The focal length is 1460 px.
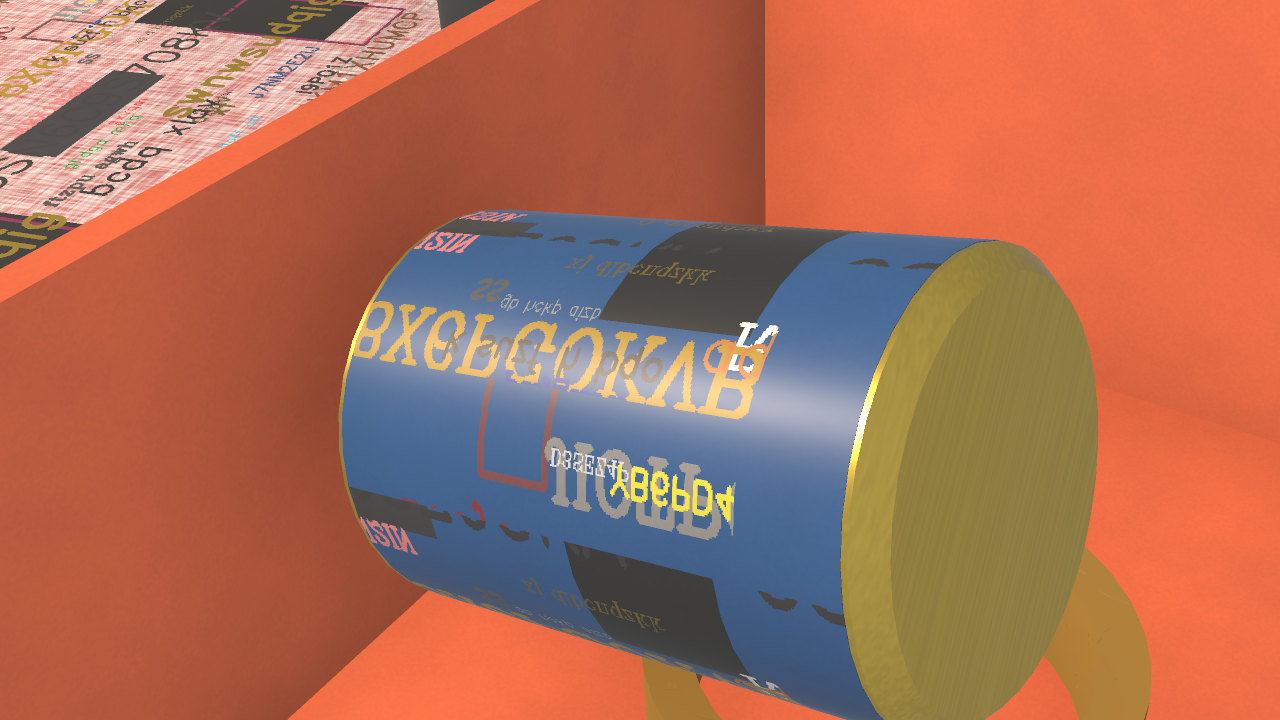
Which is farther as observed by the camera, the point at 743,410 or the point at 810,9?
the point at 810,9

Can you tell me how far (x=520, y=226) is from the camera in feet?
0.833

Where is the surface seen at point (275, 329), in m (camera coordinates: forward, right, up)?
(0.261, -0.065, 0.005)

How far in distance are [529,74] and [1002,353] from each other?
0.132 metres

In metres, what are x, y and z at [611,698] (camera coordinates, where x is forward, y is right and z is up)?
(0.298, -0.006, -0.069)

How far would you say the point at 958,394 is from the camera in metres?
0.197

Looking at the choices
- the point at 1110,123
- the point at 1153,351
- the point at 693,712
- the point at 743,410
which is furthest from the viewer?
the point at 1153,351

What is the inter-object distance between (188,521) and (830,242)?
4.88 inches

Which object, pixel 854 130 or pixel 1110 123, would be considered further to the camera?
pixel 854 130

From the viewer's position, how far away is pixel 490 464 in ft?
0.747

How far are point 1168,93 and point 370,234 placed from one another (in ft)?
0.584

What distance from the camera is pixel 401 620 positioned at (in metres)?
0.319

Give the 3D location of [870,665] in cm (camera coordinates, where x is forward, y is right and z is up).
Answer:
(19.3, 3.0, -4.0)

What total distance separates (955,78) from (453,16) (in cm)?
26.2

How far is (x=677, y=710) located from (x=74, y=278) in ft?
0.415

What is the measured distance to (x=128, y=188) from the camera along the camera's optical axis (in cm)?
49.4

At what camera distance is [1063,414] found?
0.225 m

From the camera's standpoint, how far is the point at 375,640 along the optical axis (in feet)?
1.031

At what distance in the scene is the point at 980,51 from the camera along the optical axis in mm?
344

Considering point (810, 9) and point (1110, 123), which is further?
point (810, 9)

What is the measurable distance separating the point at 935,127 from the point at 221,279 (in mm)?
190

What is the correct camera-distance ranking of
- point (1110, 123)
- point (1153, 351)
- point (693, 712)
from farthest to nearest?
point (1153, 351) → point (1110, 123) → point (693, 712)

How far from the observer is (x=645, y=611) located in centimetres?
21.7
